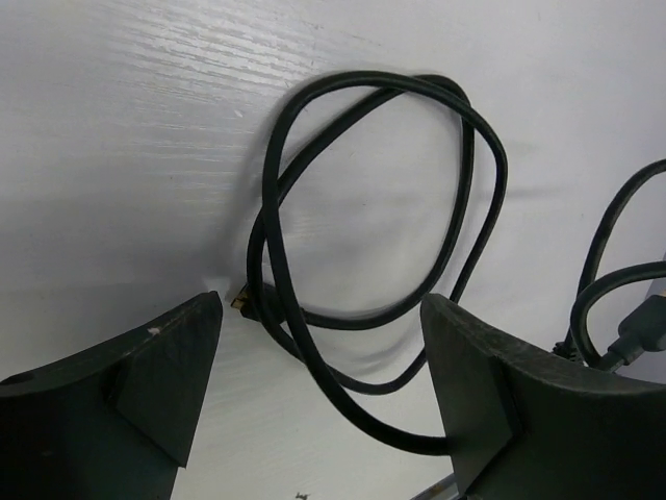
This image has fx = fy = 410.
Query: Relative to the camera, is pixel <14, 339> farther off than pixel <141, 388>? Answer in JSON.
Result: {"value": true}
Query: Measure pixel <357, 295> to pixel <238, 192>, straight line. Report lengths in cm. Answer in JSON.
Result: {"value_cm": 8.2}
Query: Distance from camera: which is greater, pixel <357, 295> or pixel <262, 305>? Answer in JSON.
Result: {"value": "pixel <357, 295>"}
Query: how far apart pixel <141, 388> and pixel <14, 339>
Report lengths in cm. Answer in JSON.
Result: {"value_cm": 5.7}
Query: the camera and pixel <60, 183> more than 17 cm apart? Answer in JSON.
Result: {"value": false}
Query: Depth reading at pixel <619, 183>, in cm? Answer in JSON.
Result: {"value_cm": 33.9}
Query: In this picture, how far from the camera is pixel <238, 192>, in cm? Answer in JSON.
Result: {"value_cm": 14.2}
